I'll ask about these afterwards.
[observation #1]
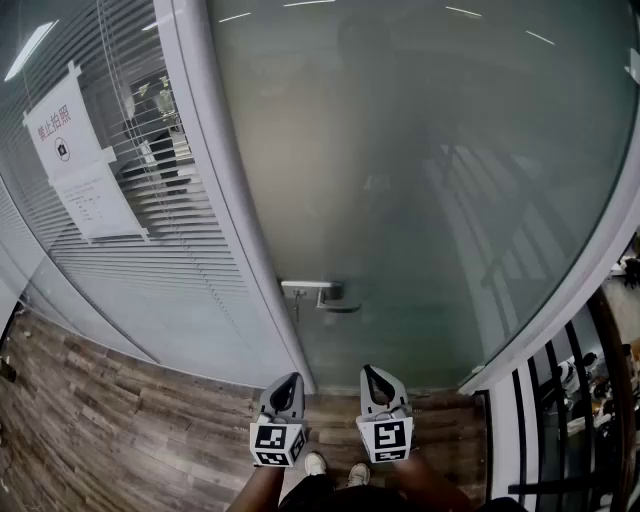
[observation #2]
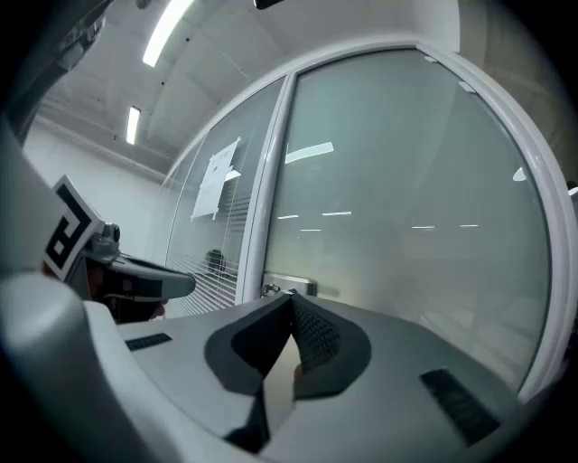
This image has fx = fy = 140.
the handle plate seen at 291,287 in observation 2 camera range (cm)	34.7
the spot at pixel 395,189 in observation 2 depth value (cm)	28.4
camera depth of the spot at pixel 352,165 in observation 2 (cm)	35.4
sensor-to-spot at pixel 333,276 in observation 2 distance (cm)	31.5
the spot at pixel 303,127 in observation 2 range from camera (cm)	48.7
